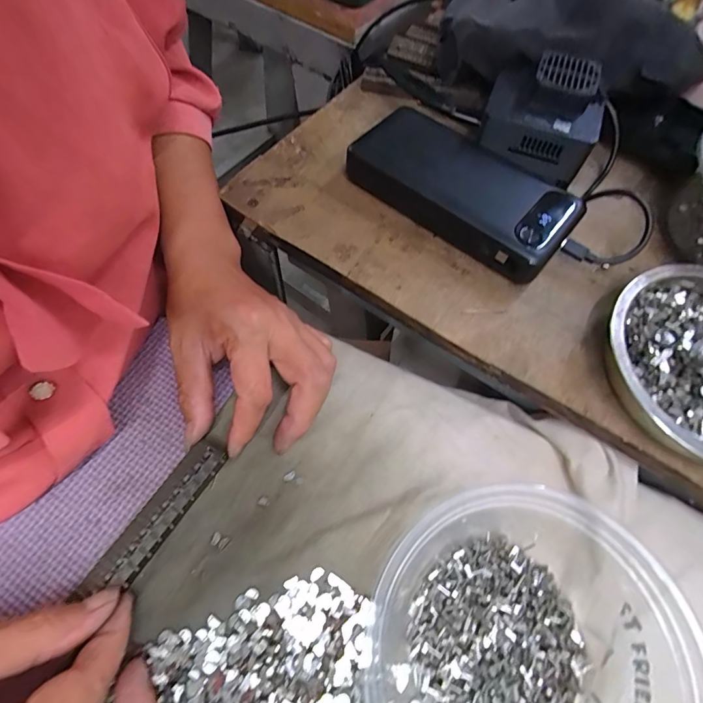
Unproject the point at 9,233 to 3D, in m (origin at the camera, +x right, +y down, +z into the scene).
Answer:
(-0.139, -0.048, 0.168)

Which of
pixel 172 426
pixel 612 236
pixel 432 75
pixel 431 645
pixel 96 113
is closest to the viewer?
pixel 96 113

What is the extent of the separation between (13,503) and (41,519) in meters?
0.02

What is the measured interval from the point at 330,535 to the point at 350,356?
0.11 m

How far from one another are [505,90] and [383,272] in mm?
163

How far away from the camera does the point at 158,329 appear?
0.28m

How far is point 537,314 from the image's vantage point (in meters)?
0.26

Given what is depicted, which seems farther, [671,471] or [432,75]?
[432,75]

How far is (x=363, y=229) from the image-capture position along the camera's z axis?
0.29 meters

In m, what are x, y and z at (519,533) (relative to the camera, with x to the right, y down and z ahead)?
(0.092, 0.099, 0.226)

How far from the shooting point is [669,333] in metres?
0.22

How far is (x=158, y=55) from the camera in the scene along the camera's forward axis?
0.23 m

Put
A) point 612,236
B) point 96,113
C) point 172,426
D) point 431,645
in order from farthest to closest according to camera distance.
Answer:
point 612,236 → point 172,426 → point 431,645 → point 96,113

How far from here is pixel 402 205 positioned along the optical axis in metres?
0.29

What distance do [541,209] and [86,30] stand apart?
10.18 inches

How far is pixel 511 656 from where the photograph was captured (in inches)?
7.95

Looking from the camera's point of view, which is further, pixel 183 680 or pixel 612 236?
pixel 612 236

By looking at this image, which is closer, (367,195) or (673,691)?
(673,691)

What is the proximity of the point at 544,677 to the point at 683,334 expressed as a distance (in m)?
0.19

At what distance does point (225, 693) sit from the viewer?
18.7 cm

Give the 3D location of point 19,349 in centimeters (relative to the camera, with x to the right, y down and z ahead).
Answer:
(-14.5, -0.1, 18.0)

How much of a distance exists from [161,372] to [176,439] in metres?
0.05

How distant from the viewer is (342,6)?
479mm
